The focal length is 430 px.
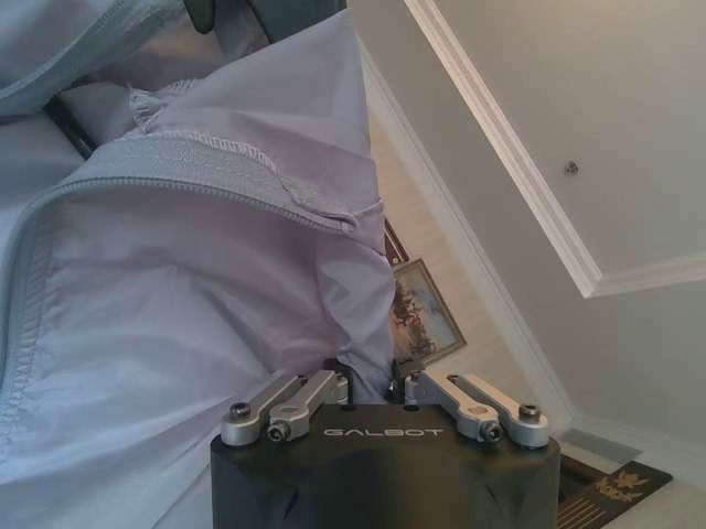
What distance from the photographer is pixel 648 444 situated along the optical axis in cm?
267.4

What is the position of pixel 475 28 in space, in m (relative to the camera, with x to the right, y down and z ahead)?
(0.783, -1.467, 2.612)

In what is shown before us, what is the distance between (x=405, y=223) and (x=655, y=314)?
198.4 centimetres

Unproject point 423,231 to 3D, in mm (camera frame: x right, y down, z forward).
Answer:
(651, -309, 3740)

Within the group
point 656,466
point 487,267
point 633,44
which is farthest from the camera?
point 487,267

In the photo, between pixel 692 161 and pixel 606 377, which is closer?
pixel 692 161

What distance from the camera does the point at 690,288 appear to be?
1.947 meters

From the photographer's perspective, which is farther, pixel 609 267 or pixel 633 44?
pixel 609 267

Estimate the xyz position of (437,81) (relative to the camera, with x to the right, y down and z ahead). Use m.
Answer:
(0.651, -1.360, 3.122)

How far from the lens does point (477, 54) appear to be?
2732 mm

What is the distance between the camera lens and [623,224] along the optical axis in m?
2.292

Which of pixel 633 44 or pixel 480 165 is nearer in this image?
pixel 633 44

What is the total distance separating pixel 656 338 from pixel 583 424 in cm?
136.5

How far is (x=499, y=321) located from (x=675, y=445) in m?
1.437

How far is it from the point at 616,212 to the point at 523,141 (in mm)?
736

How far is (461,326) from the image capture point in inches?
142.58

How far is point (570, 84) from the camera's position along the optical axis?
216.9 centimetres

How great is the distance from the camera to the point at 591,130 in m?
2.190

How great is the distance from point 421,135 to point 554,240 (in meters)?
1.555

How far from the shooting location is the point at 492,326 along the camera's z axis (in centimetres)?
364.5

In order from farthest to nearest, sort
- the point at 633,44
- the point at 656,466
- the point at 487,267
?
the point at 487,267 → the point at 656,466 → the point at 633,44

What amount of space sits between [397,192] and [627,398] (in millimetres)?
2288

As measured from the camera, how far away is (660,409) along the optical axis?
2.552m
